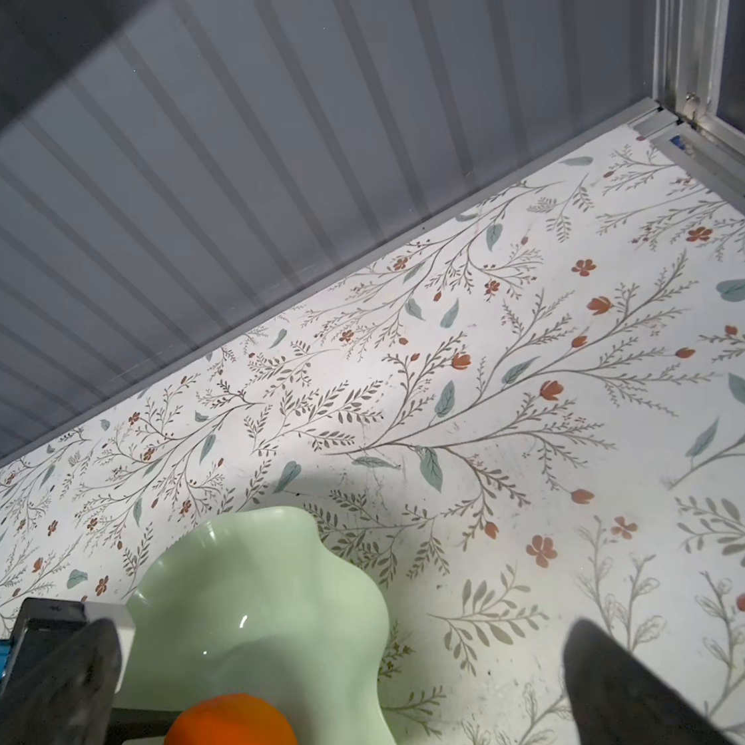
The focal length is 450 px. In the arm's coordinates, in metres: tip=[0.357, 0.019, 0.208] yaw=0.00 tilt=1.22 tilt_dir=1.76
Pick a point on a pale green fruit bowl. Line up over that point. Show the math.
Pale green fruit bowl: pixel (257, 617)
Where the gripper would land: (517, 730)
Gap right in the picture ≈ -0.165 m
Gap up in the picture ≈ 0.070 m
Picture right, in the arm's axes = (cos(yaw), sin(yaw)) = (cos(0.00), sin(0.00)) = (1.000, 0.000)
Picture up, in the arm's axes = (-sin(yaw), cos(yaw)) = (0.000, 1.000)
Move = gap right × picture right + gap up × picture up = -0.165 × (1.000, 0.000) + 0.070 × (0.000, 1.000) = (-0.165, 0.070) m
New position = tip + move = (0.357, 0.019) + (-0.165, 0.070) = (0.192, 0.089) m
Distance to move = √((-0.165)² + 0.070²) = 0.179 m
Lined up before moving (within 0.02 m)? 0.179 ≥ 0.02, so no
